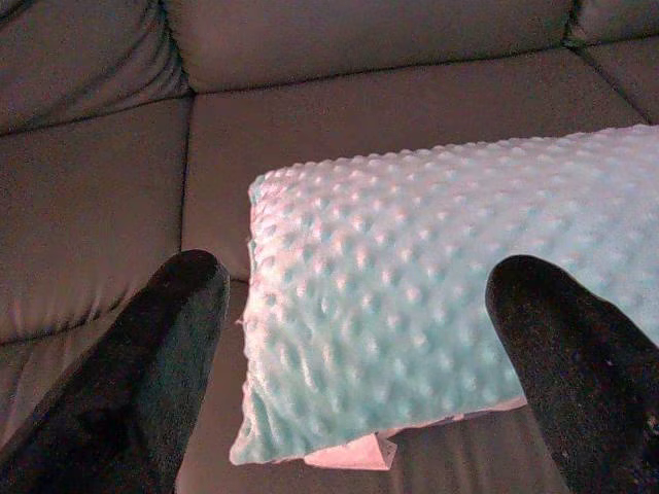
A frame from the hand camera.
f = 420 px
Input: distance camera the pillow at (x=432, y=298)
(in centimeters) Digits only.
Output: 19.0
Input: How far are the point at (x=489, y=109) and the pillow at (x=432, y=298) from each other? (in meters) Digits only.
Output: 0.387
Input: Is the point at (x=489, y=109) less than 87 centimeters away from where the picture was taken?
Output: yes
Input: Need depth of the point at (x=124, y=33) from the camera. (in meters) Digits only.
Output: 0.489
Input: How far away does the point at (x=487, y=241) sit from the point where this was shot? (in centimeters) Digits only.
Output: 20.2
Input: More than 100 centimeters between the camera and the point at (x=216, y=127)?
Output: no
